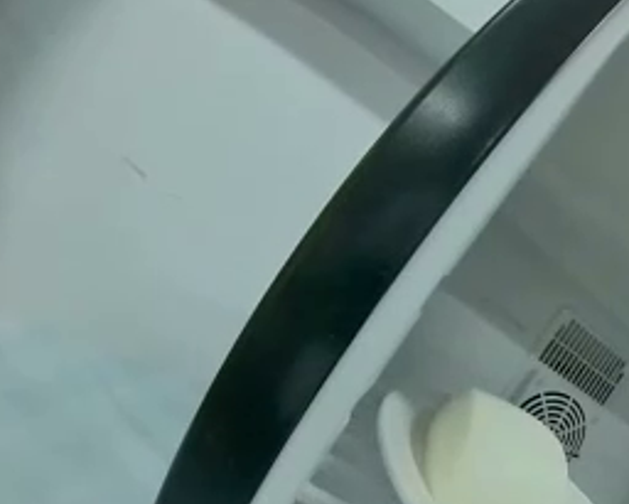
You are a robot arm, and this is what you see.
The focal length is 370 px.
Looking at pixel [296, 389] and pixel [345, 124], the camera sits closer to pixel [296, 389].
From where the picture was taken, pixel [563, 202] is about 18.1 centimeters away.
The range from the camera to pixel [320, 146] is 70.2 centimeters.
